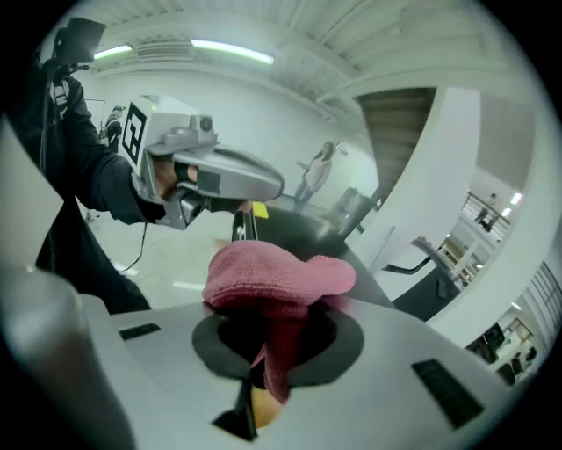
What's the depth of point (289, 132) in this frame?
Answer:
About 286 cm.
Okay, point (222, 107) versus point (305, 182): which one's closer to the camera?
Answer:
Point (222, 107).
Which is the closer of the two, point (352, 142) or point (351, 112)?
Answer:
Point (351, 112).
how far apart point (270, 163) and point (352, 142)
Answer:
About 242 cm.
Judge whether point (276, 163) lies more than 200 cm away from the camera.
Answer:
Yes.
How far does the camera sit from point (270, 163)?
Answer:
About 326 cm.
